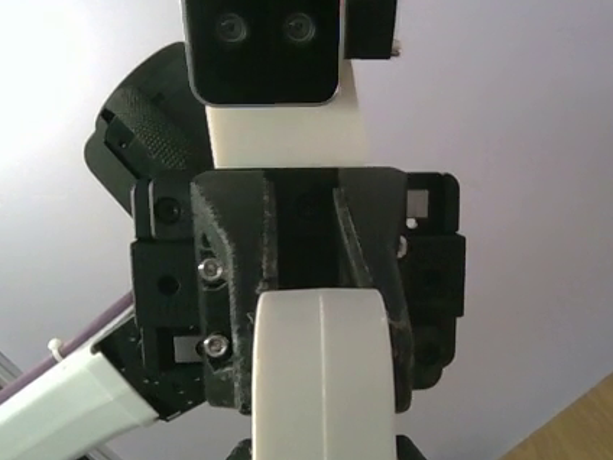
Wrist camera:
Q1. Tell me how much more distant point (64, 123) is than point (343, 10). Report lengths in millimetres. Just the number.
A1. 441

